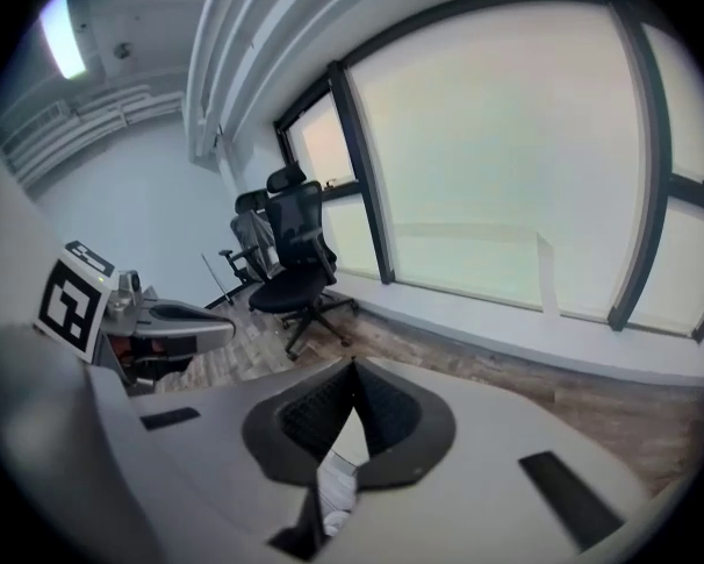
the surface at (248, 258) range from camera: 43.4 in
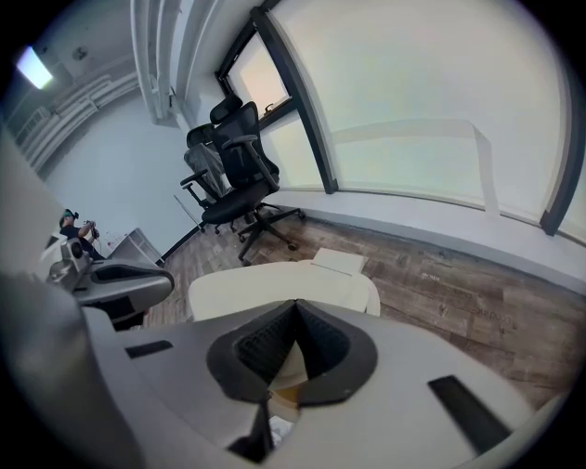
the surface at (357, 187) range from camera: 42.3 in
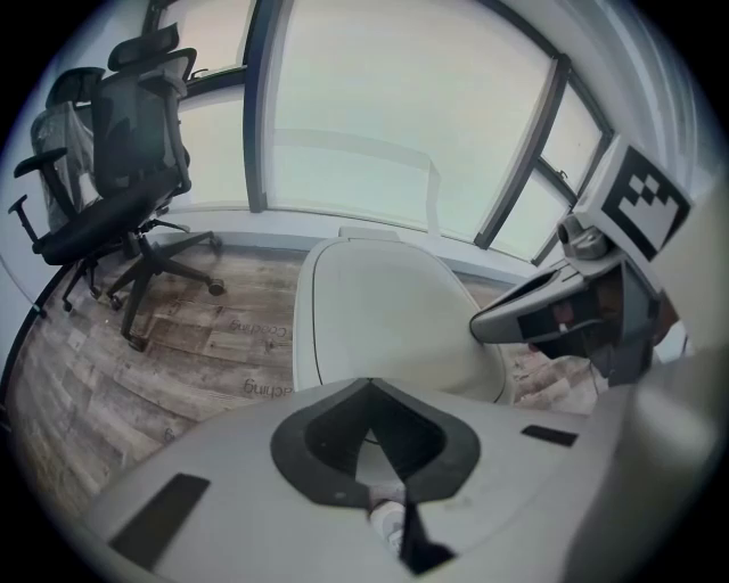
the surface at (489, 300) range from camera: 36.7 in
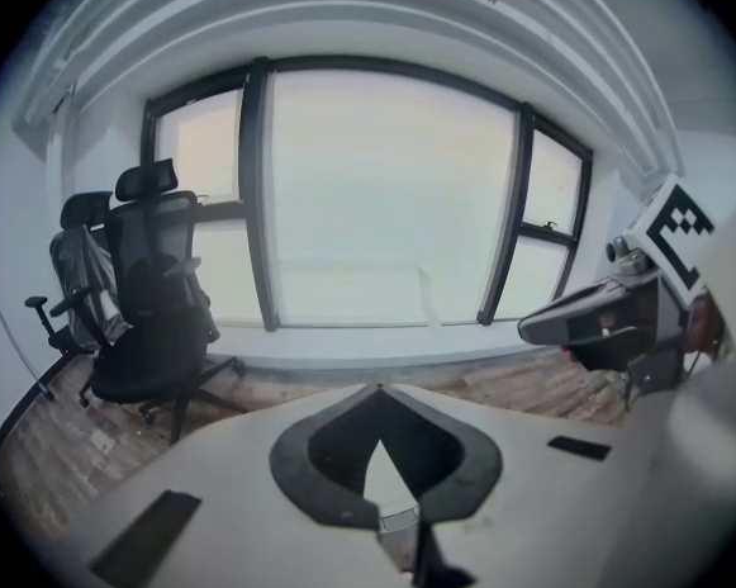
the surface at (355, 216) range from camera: 43.1 in
